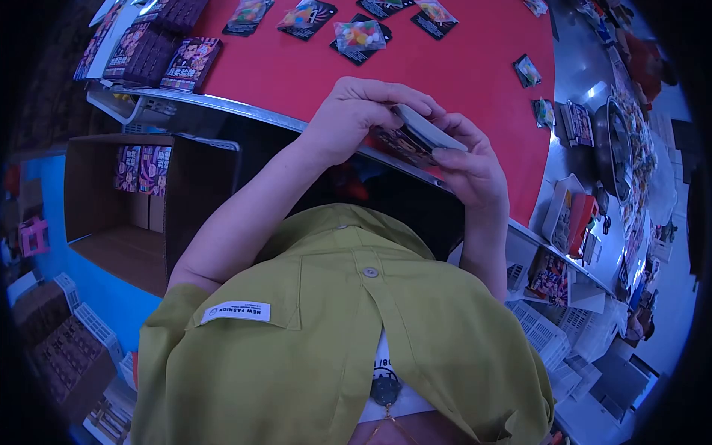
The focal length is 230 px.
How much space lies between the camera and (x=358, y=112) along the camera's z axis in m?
0.176

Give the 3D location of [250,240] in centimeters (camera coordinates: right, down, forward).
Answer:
(-10.9, 1.9, 22.2)

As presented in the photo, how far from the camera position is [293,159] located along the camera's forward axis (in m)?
0.205

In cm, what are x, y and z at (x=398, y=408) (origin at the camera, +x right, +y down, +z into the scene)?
(3.0, 12.9, 12.0)

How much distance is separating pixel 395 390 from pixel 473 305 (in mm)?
106

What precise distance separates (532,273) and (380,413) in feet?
3.508

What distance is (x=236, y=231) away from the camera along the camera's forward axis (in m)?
0.210

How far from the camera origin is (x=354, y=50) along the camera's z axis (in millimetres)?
266

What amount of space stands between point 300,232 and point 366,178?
0.610 meters

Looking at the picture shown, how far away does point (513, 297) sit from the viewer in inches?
28.97

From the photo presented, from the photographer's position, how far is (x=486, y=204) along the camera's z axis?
0.782 feet

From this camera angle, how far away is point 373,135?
0.976 feet

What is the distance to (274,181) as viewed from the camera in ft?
0.689

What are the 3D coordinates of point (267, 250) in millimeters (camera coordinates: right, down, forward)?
(-112, 36, 279)

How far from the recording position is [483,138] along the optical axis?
0.216 m
